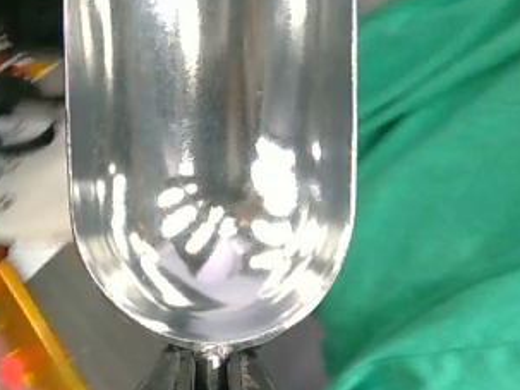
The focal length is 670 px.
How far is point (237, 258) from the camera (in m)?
0.140
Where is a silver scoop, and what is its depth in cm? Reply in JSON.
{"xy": [210, 7], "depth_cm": 12.9}
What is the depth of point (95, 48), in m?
0.128
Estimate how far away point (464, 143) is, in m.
0.405
